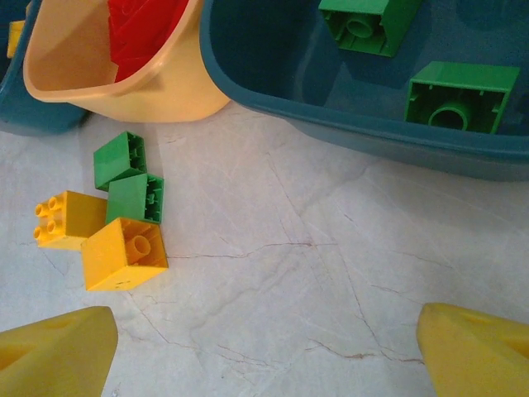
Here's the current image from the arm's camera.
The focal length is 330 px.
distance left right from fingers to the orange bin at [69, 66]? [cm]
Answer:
14.5 cm left
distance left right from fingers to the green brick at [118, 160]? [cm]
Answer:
10.3 cm left
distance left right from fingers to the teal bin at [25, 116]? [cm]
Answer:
18.5 cm left
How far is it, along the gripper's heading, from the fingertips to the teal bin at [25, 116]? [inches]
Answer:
7.2 in
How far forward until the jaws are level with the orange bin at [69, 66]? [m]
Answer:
0.190 m
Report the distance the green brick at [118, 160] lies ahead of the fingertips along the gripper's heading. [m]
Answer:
0.149 m
